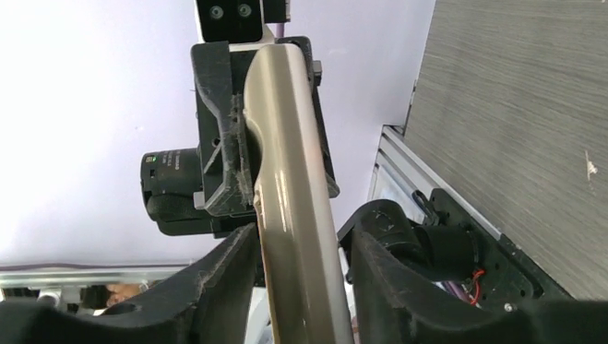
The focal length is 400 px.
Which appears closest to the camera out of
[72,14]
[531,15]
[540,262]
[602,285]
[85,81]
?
[602,285]

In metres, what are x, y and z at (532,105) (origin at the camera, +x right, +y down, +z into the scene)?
(0.211, -0.061, 0.366)

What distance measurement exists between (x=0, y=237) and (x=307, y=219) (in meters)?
0.742

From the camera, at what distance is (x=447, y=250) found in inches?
15.92

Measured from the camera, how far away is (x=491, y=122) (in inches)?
16.66

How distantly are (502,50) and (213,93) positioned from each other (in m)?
0.334

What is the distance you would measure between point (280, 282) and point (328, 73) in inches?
21.91

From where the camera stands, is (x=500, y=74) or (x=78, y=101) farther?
(x=78, y=101)

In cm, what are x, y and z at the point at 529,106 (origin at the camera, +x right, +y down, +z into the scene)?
(21.1, -6.1, 37.1)

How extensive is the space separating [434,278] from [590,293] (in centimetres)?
13.7

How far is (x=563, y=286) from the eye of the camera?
1.058 ft

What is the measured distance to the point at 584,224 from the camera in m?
0.307

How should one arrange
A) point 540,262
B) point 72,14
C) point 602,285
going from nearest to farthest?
point 602,285 < point 540,262 < point 72,14

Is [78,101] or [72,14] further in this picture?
[78,101]

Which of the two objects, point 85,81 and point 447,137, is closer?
point 447,137

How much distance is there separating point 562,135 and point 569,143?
11 millimetres

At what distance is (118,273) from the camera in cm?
70.5

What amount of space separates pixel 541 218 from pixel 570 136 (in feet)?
0.250

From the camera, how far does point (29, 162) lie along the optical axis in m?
0.614

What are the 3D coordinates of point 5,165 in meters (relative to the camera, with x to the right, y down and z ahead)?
(-0.453, -0.009, 0.610)

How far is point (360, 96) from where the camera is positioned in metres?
0.667

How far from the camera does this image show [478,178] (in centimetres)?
44.3

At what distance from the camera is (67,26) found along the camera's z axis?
54.7cm
